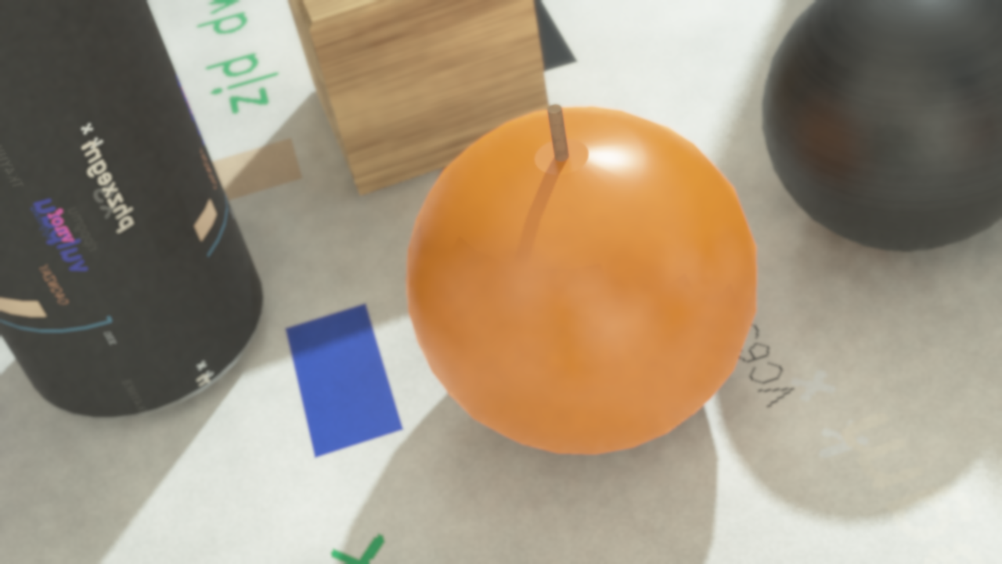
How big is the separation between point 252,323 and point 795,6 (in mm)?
164

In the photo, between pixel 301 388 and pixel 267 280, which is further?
pixel 267 280

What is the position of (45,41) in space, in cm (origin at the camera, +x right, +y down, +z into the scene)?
(-7.3, -3.8, 20.5)

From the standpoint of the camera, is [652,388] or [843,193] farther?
[843,193]

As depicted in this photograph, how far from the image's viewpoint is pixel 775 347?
0.837 ft

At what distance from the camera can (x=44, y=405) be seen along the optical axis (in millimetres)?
274

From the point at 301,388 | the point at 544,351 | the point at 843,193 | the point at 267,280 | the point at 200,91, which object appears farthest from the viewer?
the point at 200,91

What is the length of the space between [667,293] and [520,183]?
0.030 m

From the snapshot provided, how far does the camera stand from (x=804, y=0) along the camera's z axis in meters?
0.335

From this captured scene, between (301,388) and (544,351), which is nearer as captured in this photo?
(544,351)

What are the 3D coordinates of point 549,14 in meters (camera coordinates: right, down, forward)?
(0.013, -0.072, 0.348)

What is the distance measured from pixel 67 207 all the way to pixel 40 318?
0.094ft

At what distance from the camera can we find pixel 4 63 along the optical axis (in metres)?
0.203

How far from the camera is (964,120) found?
0.228 meters

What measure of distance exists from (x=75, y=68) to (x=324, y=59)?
7.5cm

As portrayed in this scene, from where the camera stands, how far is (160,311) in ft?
0.811

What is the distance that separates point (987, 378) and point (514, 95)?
0.403ft

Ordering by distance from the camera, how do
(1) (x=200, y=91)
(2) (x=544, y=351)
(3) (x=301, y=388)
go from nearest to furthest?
1. (2) (x=544, y=351)
2. (3) (x=301, y=388)
3. (1) (x=200, y=91)

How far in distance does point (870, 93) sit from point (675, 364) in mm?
64

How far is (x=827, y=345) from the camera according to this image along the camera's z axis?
0.831 feet

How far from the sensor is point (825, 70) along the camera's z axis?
0.237 m

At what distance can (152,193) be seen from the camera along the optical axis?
234mm

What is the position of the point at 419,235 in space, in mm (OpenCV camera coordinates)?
(-14, -8, 225)
